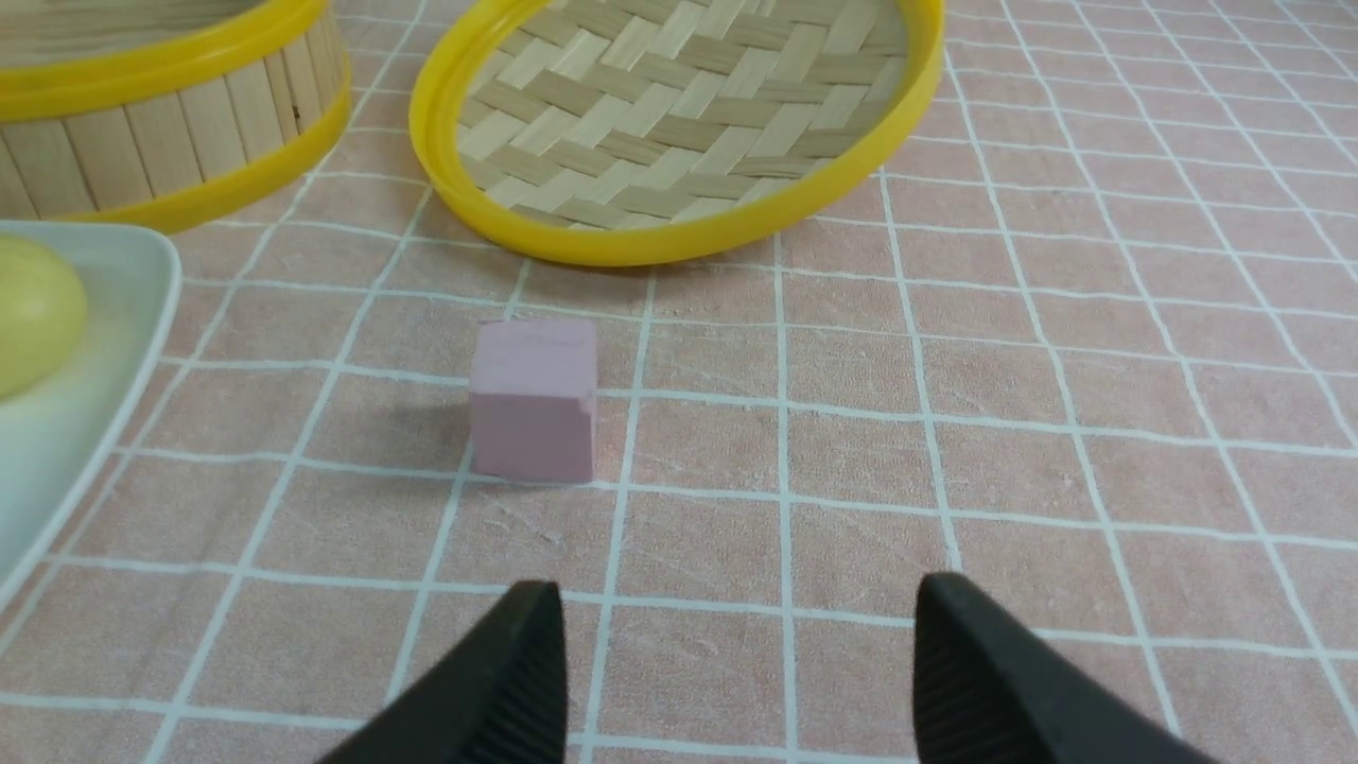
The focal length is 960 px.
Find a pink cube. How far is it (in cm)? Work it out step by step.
Location: (535, 359)
Edges: (533, 320), (533, 481)
Apparent size = 481 - 320 = 161 px
Actual size: about 4.7 cm
Depth = focal length * actual size / apparent size = 960 * 4.7 / 161 = 28.0 cm
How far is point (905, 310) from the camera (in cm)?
35.8
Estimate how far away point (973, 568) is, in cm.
27.2
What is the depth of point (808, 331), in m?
0.346
